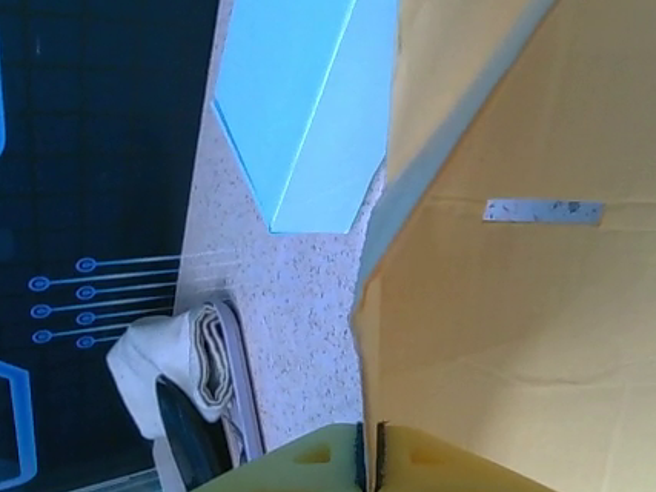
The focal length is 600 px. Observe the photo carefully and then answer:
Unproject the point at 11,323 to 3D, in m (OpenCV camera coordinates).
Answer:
(-0.293, 0.072, 0.575)

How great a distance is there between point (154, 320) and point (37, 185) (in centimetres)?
14.7

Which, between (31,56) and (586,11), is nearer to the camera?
(586,11)

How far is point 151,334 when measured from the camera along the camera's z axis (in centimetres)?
52.7

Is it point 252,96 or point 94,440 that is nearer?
point 252,96

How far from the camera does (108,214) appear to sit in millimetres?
532

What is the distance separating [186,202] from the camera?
55.5cm

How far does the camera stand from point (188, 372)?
478 millimetres

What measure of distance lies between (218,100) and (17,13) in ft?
0.574

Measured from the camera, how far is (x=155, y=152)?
1.664 feet

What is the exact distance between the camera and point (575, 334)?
0.177 meters

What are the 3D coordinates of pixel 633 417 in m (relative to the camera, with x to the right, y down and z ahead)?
(0.093, 0.052, 0.177)

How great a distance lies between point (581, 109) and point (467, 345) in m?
0.078

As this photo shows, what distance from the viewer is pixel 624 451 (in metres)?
0.180

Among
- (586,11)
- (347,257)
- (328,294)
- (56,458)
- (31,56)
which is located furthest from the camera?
(56,458)

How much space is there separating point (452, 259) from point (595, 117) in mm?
56

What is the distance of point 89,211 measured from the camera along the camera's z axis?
20.58 inches

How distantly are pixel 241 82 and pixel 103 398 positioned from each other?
1.741 ft

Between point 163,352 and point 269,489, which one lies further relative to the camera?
point 163,352

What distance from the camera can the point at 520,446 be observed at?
188 millimetres

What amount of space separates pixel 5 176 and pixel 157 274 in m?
0.175

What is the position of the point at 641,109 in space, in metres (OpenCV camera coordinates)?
(0.082, -0.036, 0.152)

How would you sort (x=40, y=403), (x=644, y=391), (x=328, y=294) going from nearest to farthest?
(x=644, y=391) < (x=328, y=294) < (x=40, y=403)
